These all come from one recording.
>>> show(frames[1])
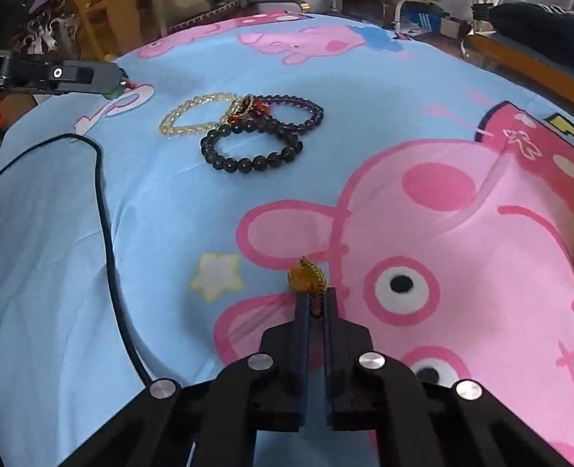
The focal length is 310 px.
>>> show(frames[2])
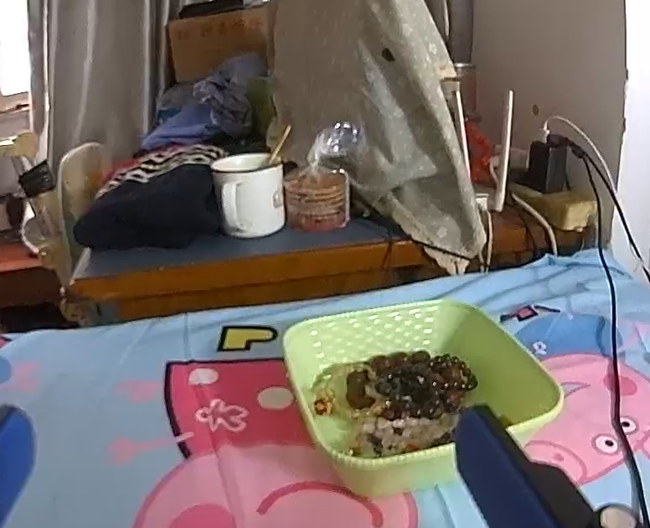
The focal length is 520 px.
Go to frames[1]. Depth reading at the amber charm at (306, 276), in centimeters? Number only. 12.9
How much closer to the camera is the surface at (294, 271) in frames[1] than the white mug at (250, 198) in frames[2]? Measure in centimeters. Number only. 46.3
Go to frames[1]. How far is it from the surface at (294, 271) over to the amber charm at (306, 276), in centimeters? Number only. 0.6
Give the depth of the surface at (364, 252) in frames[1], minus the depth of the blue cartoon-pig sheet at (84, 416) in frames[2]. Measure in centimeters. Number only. -23.1
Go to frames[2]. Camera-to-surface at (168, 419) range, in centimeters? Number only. 37.5
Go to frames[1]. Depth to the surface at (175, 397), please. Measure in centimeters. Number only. 6.6
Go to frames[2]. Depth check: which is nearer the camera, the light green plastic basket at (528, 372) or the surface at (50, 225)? light green plastic basket at (528, 372)
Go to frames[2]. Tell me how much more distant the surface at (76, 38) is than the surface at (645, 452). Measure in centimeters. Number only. 110.8
